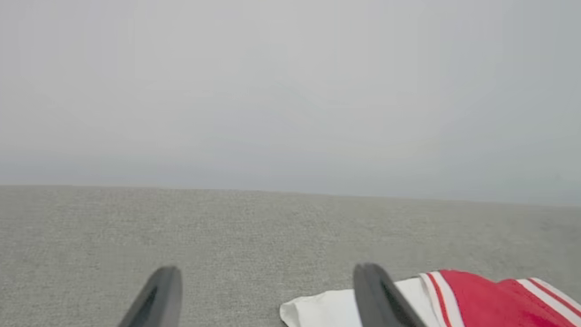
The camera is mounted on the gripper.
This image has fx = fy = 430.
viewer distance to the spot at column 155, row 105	499 mm
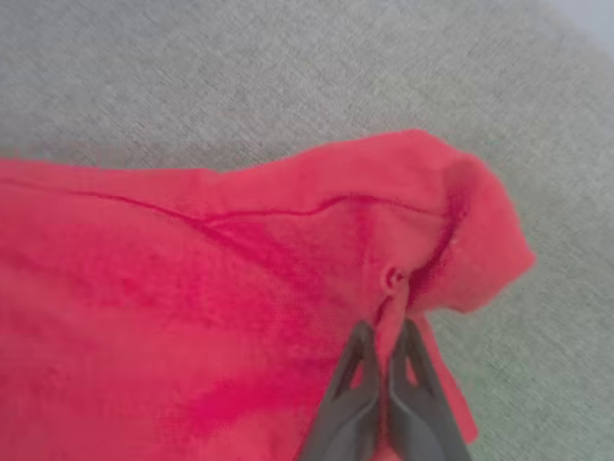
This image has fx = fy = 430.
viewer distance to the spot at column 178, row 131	209 mm
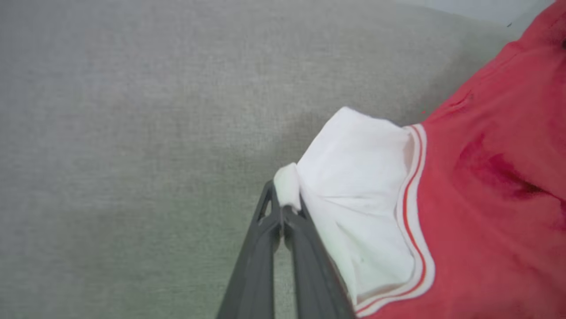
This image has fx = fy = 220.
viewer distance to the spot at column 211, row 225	169 mm
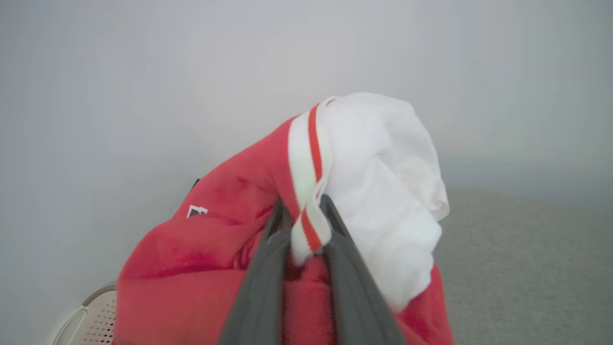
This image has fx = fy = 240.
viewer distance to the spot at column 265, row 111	479 mm
